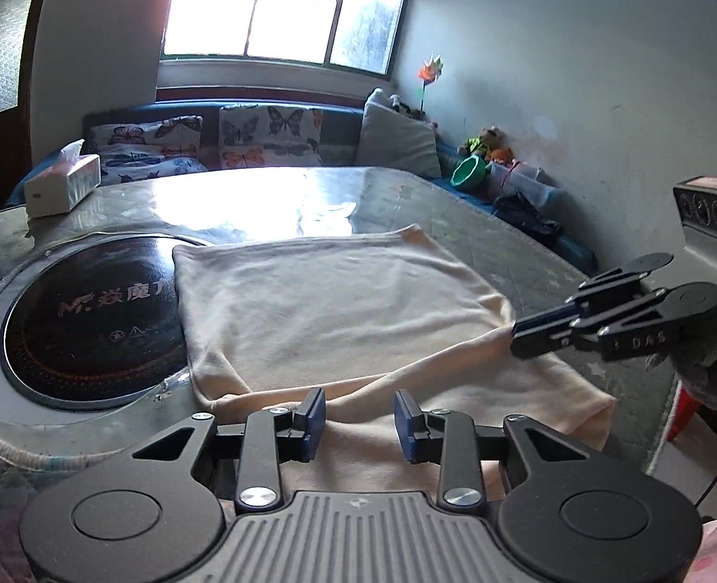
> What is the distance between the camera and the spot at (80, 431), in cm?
Around 13.9 centimeters
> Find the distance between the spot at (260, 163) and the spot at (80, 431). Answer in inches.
Around 72.3 inches
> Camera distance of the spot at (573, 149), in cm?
Around 171.7 centimeters
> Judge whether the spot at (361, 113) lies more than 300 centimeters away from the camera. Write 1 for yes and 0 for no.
0
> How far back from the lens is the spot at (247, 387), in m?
Around 0.184 meters
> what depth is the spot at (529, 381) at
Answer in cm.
Around 21.8 centimeters
